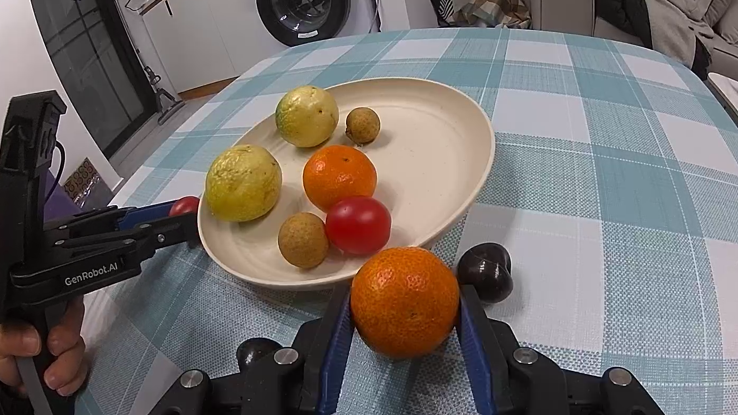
Which way, right or left in the camera's view, would the small brown fruit near (302, 241) move if kicked on the side turned toward the dark fruit near (483, 267)?
Answer:
left
Which side should I shove the dark fruit near (483, 267) from, left or right, so it slides out of the frame across the closer side edge?
Answer:
left
If a fog effect that thickens with distance were added to this image, which of the dimpled orange mandarin near (404, 293) or the small brown fruit near (302, 241) would stay more clearly visible?
Answer:
the dimpled orange mandarin
